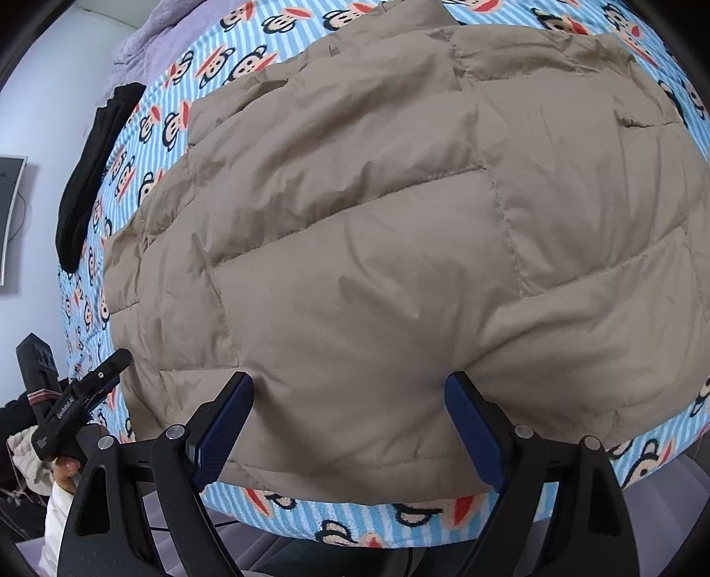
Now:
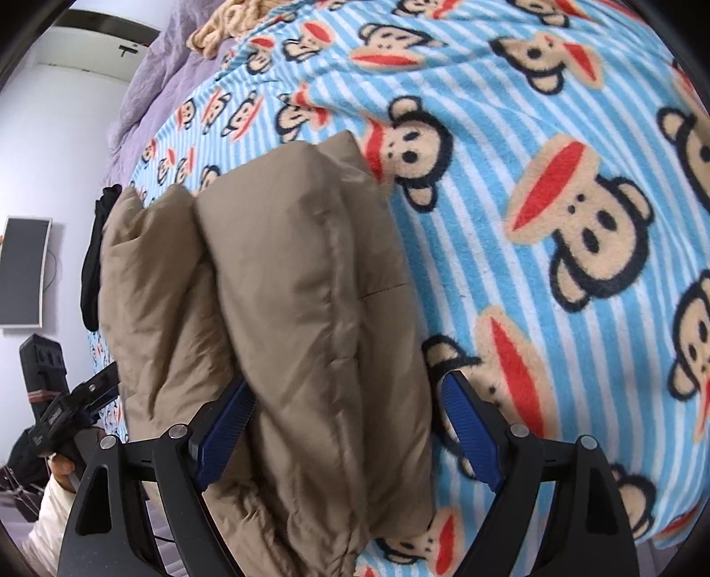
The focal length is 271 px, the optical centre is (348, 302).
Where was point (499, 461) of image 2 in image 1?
on the gripper
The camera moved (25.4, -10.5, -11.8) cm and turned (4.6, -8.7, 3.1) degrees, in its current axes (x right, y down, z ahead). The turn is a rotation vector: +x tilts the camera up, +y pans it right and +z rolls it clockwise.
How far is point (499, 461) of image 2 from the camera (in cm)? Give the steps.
Same point in image 1: it moves with the camera, so can't triangulate
Estimated depth ~ 5.9 cm
